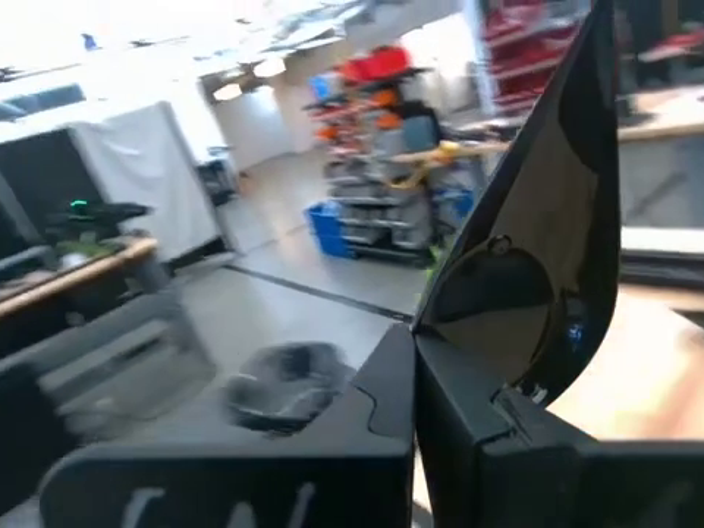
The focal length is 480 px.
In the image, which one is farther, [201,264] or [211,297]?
[201,264]

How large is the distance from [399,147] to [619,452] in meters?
2.934

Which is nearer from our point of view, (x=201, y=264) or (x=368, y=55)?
(x=368, y=55)

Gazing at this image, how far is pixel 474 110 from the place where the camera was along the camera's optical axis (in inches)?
191.60

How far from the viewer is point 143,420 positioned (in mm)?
2302

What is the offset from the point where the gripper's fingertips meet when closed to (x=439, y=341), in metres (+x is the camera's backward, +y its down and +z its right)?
(0.015, -0.005, 0.003)

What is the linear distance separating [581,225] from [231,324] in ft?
10.647

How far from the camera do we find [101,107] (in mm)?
3866

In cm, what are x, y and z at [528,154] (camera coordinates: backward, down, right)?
(-10.3, -2.4, 3.9)

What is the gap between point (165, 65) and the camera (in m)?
4.300

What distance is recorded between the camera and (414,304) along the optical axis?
272.6 cm

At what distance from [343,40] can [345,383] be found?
16.576 feet

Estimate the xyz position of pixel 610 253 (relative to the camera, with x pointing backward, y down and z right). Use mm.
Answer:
(-112, -3, 63)

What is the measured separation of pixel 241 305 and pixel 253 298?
11.1 centimetres

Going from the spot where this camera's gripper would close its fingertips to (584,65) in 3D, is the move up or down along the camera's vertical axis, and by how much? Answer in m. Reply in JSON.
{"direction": "up", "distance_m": 0.061}

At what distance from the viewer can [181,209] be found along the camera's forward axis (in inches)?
165.20

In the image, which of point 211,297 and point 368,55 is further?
point 211,297

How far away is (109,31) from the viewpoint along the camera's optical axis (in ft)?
12.923

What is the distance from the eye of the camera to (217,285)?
4.130 m

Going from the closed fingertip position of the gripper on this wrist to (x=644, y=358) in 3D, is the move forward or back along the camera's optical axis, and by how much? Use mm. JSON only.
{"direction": "forward", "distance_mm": 365}

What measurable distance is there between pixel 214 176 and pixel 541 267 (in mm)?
4886

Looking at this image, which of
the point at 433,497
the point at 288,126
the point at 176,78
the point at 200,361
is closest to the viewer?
the point at 433,497

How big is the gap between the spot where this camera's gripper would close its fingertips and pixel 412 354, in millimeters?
22

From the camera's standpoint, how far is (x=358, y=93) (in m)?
2.993

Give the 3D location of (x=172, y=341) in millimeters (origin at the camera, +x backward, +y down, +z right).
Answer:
(-2565, 412, -956)

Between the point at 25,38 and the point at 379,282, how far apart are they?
3114 mm

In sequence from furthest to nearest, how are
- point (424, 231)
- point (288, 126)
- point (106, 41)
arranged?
point (288, 126)
point (106, 41)
point (424, 231)
